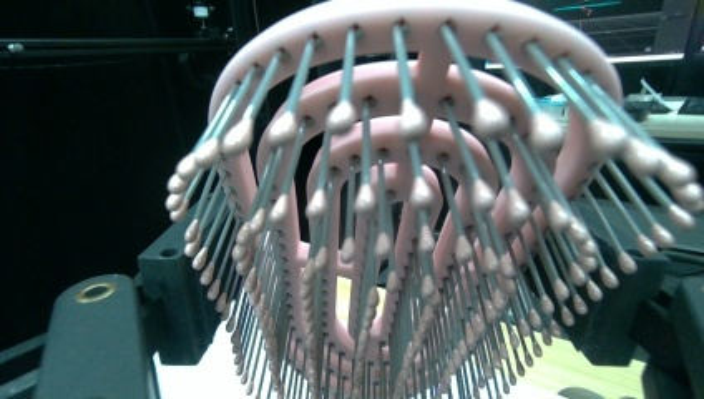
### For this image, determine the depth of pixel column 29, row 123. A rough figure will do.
88 cm

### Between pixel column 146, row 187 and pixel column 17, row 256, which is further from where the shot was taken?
pixel column 146, row 187

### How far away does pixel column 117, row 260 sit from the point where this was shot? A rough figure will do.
112 cm

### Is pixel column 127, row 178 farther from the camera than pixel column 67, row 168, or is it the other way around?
pixel column 127, row 178

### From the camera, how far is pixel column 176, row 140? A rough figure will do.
126 cm

